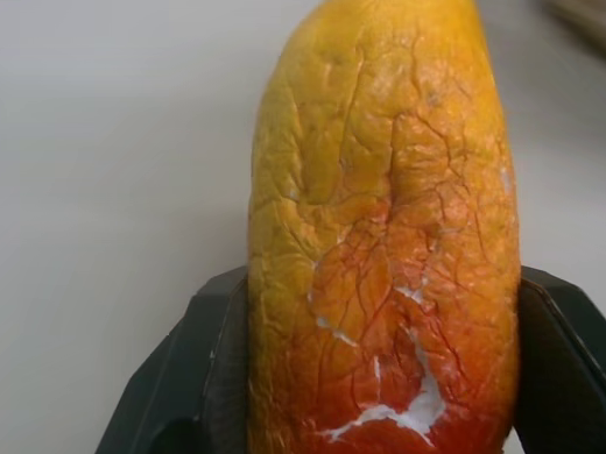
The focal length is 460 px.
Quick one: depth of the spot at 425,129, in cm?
7.3 centimeters.
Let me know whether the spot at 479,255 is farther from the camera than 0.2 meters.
No.
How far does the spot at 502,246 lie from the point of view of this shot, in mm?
72 millimeters.
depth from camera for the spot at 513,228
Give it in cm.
7.5 centimeters.
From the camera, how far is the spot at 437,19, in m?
0.079 meters.
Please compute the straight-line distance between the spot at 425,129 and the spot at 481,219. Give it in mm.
17 millimeters.
